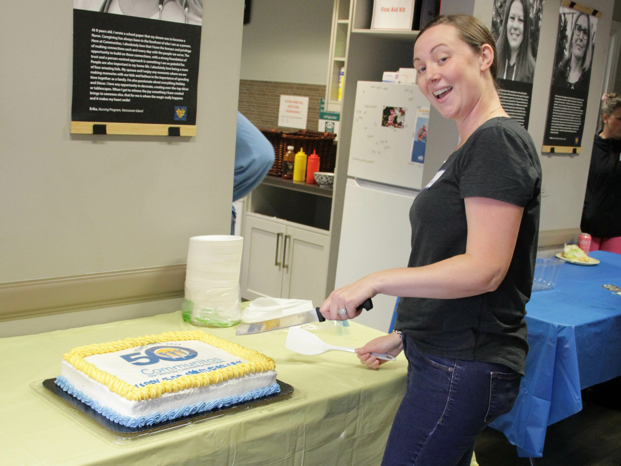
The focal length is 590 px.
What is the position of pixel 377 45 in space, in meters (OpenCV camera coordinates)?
(0.46, -1.27, 4.00)

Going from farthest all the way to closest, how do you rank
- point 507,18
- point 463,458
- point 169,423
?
point 507,18, point 463,458, point 169,423

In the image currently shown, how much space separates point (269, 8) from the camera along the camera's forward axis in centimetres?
617

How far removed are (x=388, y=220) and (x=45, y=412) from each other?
2691 mm

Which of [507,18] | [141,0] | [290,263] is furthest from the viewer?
[290,263]

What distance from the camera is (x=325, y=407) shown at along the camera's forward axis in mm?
1404

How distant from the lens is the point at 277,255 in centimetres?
464

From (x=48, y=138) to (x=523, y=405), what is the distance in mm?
1812

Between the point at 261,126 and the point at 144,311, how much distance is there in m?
4.66

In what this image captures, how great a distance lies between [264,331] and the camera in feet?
4.97

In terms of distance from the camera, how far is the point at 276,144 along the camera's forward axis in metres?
4.99

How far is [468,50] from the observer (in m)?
1.22

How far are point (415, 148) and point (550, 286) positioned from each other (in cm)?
123

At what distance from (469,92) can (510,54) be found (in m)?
2.08

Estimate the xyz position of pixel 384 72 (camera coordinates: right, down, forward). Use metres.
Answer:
(0.47, -1.01, 3.74)

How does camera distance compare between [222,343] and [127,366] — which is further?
[222,343]

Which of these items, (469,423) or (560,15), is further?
(560,15)

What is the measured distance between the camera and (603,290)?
2708 millimetres

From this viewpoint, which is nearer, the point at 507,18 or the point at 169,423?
the point at 169,423

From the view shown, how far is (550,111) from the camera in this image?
3.41 m

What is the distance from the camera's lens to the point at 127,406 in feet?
3.69

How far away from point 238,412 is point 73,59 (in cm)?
106

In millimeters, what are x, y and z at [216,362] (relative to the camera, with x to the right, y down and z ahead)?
(-213, 292, 1338)
